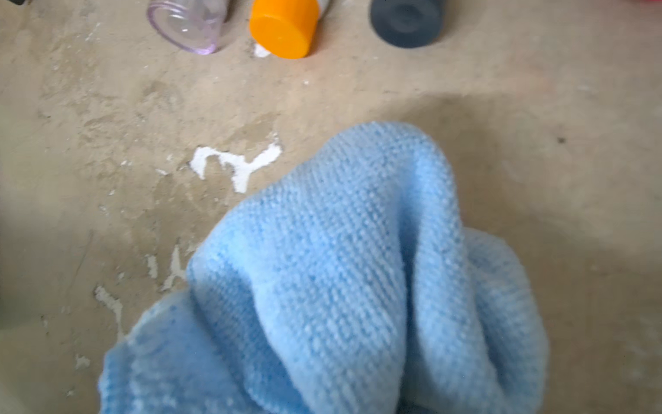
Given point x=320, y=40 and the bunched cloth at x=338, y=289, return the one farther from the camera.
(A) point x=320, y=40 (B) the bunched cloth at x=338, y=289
(A) point x=320, y=40
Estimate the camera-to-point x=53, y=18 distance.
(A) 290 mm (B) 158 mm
(A) 290 mm
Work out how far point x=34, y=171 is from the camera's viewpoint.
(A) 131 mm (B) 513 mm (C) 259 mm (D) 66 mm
(C) 259 mm
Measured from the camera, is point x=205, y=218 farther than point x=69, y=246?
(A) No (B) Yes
(A) No
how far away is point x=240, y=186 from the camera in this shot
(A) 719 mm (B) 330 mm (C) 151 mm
(C) 151 mm
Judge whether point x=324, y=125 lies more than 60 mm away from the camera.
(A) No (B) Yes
(B) Yes
